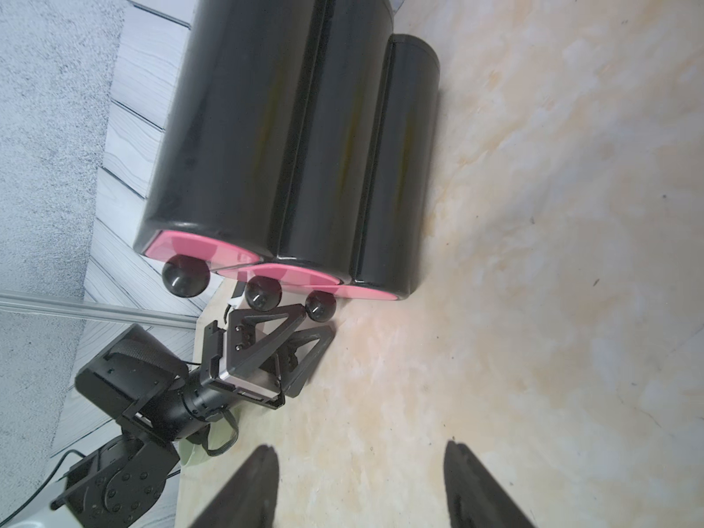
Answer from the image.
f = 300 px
Prompt: How far does the spot at (36, 460) lie from the point of view of this shot? Measure in millimeters. A rough figure will do.
Response: 580 mm

Prompt: How far does the spot at (443, 399) lie from the point of view of this shot? Measure in millimeters. A rough figure will do.
Response: 197 mm

Prompt: If you stretched a string from the spot at (421, 372) straight to the spot at (434, 227), how long would it be? Measure in millimeters. A rough figure will do.
Response: 106 mm

Prompt: Straight-line distance, the spot at (36, 460) to the spot at (443, 399)? Measure in millimeters. A rough figure will do.
Response: 826 mm

Prompt: What margin of depth does the spot at (421, 372) have over the spot at (505, 379)? Measure in millimeters. A rough figure will do.
Response: 46 mm

Prompt: depth of the spot at (434, 227)
Measure in millimeters. A rough figure will do.
Response: 238 mm

